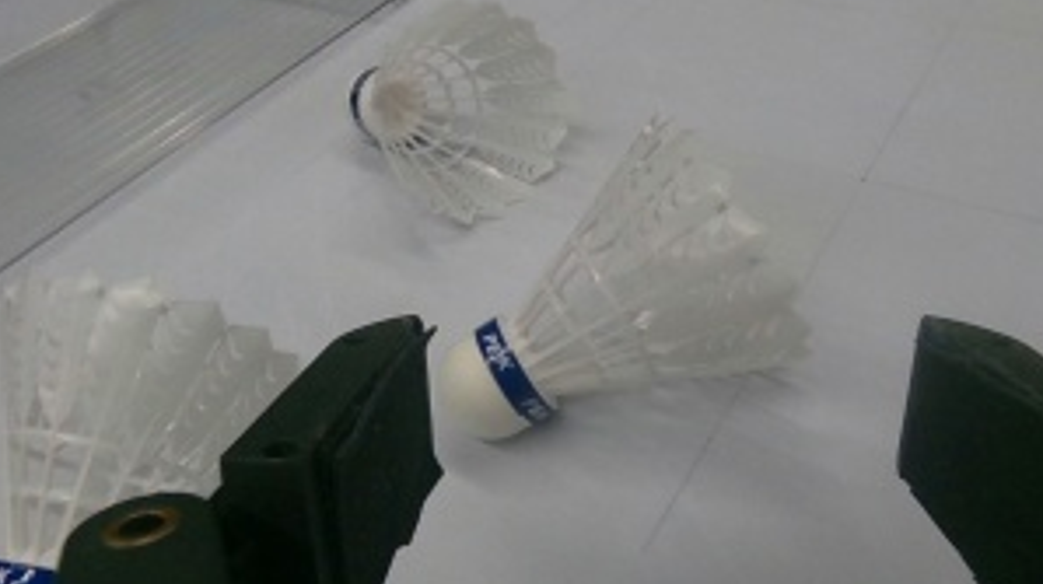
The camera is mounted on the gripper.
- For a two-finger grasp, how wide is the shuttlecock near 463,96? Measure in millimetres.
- Best guess: 69 millimetres.
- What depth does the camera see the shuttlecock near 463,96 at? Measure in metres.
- The depth is 0.257 metres.
